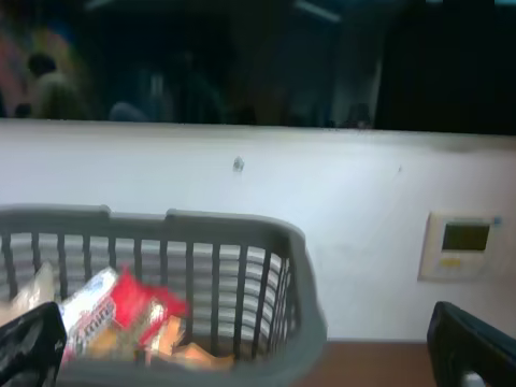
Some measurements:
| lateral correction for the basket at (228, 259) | left |
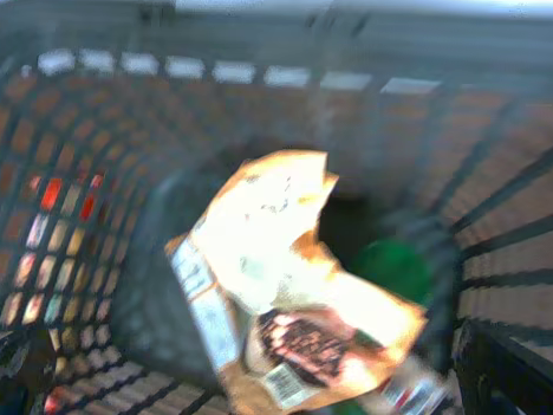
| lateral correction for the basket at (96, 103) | left |
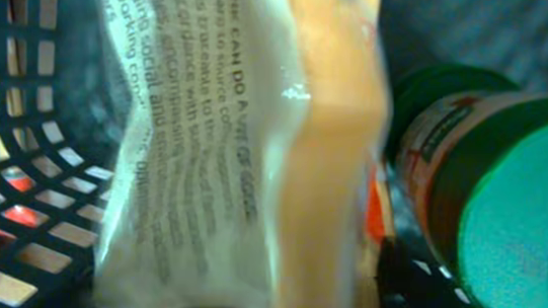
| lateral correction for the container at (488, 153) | right |
